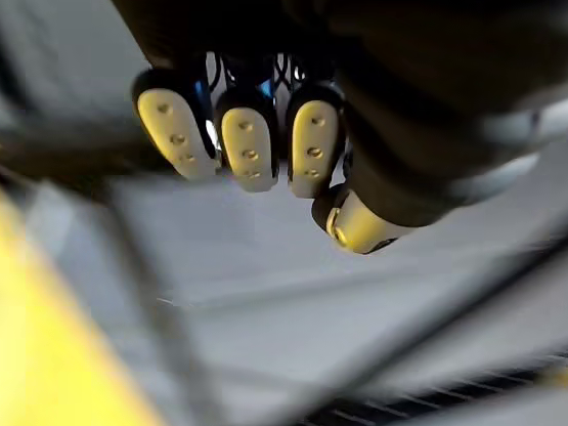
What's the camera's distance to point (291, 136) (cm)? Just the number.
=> 9.0
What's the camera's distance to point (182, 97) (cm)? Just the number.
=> 8.3
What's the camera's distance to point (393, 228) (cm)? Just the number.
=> 8.4
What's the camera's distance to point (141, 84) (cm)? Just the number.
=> 8.1
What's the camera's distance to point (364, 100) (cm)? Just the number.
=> 5.7
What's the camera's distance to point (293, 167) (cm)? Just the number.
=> 10.1
